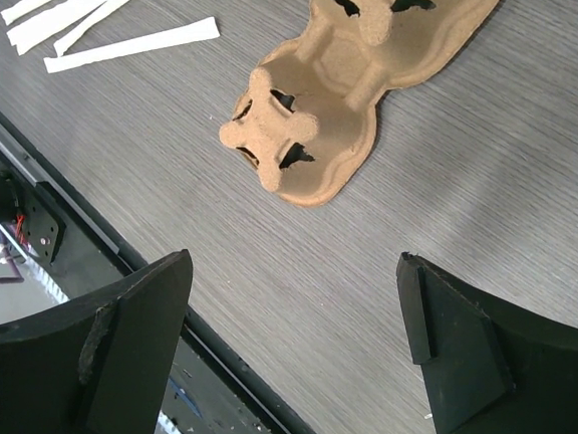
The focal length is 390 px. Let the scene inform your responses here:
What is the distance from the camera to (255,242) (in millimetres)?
331

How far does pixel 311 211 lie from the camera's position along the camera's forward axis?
296mm

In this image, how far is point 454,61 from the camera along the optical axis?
0.737 ft

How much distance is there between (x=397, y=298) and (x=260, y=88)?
169 millimetres

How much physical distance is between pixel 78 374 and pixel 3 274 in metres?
0.641

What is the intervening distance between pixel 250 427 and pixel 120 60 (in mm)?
370

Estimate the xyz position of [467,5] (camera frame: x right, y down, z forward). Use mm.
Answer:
(94, -111, 201)

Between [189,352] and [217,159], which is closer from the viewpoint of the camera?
[217,159]

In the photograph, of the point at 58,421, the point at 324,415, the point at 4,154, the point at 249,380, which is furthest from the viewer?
the point at 4,154

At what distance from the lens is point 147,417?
11.2 centimetres

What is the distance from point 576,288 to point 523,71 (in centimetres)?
12.5

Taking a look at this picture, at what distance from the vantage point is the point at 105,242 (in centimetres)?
46.3

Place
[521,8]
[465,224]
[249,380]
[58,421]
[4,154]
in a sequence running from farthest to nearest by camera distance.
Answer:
1. [4,154]
2. [249,380]
3. [465,224]
4. [521,8]
5. [58,421]

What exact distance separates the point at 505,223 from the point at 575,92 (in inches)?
3.07

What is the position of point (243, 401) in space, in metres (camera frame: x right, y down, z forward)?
(-0.044, 0.179, 0.382)

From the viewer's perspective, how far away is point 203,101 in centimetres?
32.9

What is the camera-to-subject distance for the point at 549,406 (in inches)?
2.41

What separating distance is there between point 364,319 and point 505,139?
15.6 cm

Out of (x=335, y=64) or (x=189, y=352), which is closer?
(x=335, y=64)

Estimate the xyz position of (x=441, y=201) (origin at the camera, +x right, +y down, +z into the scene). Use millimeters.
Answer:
(96, -10, 245)

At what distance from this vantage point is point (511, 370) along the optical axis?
0.235 ft

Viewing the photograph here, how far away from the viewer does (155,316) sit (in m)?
0.117

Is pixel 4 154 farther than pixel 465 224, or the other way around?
pixel 4 154
